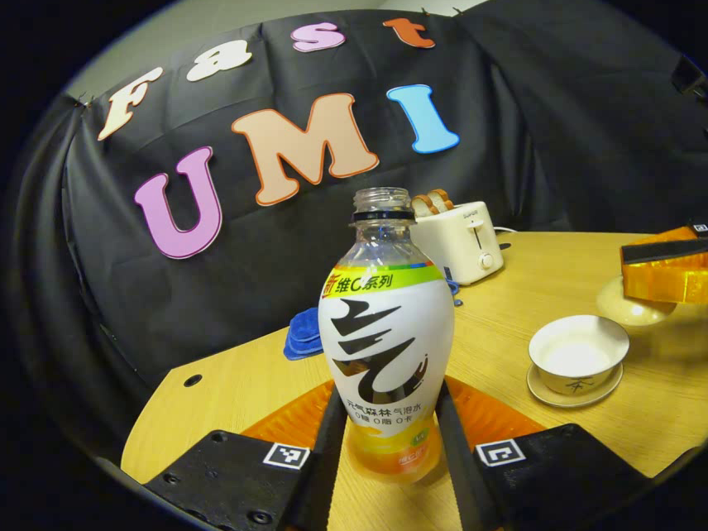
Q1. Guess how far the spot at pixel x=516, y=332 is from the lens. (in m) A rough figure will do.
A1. 0.29 metres

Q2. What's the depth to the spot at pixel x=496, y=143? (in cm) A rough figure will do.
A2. 76 centimetres

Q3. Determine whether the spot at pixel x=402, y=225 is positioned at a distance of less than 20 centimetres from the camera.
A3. yes

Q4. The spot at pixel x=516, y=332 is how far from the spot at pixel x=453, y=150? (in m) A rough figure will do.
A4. 0.71 metres

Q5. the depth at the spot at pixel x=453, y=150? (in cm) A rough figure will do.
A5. 74 centimetres

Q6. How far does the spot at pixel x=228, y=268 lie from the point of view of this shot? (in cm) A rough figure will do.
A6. 64 centimetres

